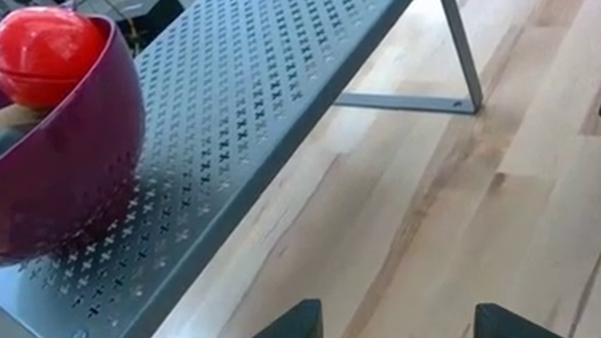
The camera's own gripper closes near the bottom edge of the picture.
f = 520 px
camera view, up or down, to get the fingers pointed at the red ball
up
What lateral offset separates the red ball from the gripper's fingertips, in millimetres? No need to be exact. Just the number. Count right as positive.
-154
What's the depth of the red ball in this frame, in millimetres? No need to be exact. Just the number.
240
